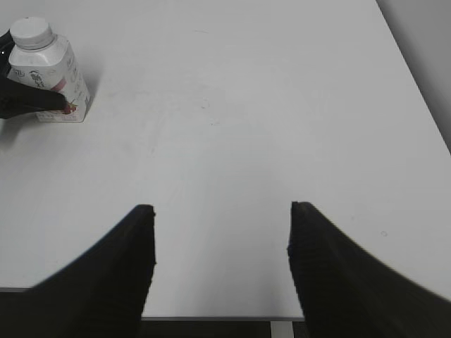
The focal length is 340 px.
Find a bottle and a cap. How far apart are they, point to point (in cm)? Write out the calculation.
Bottle: at (43, 63), depth ≈ 37.0 cm
Cap: at (32, 33), depth ≈ 35.2 cm
Difference across the image ≈ 2.5 cm
Depth difference = 37.0 - 35.2 = 1.8 cm
Distance = √(difference across the image² + depth difference²) = √(2.5² + 1.8²) = 3.1 cm
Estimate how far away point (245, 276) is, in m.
0.34
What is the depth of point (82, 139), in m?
0.43
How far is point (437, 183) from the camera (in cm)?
42.0
